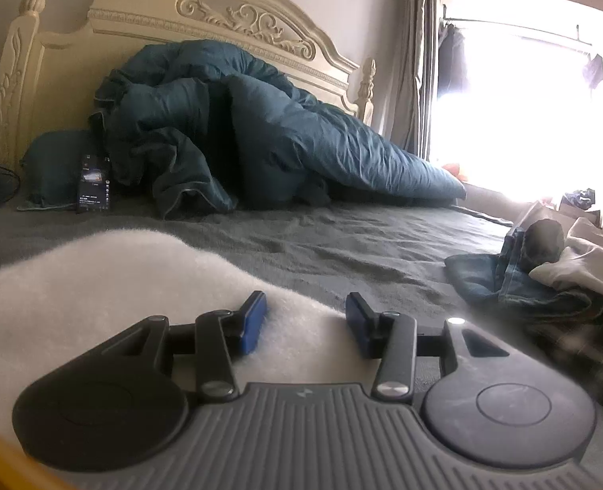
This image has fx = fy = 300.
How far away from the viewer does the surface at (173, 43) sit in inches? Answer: The depth is 29.0 in.
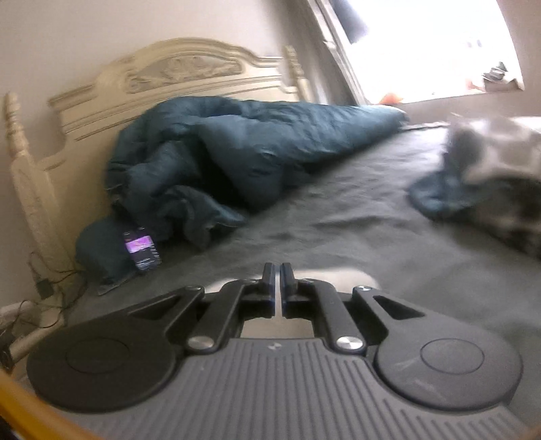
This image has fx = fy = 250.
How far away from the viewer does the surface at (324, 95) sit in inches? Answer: The depth is 78.6 in.
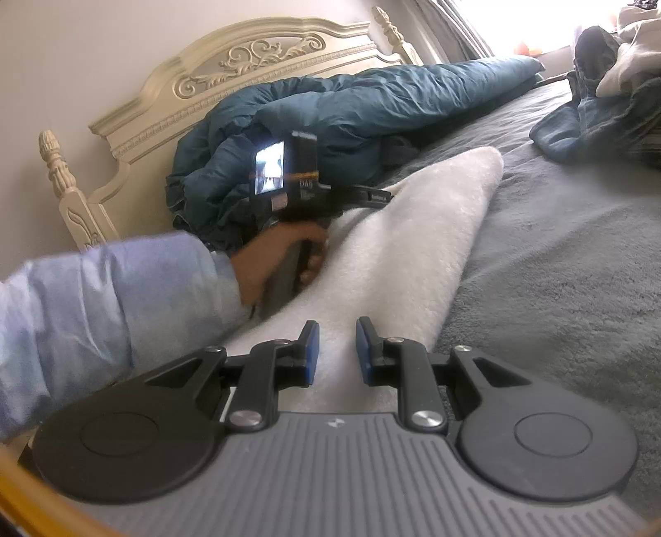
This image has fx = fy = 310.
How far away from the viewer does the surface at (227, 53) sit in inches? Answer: The depth is 40.6 in.
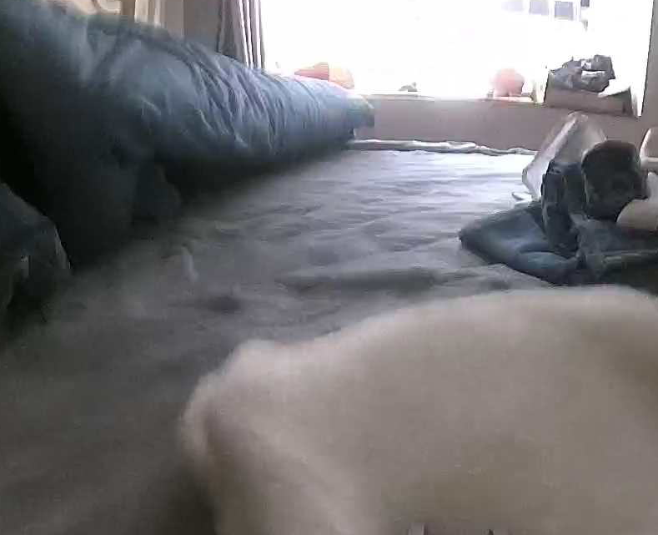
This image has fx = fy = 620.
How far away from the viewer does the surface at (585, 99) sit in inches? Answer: The depth is 87.3 in.
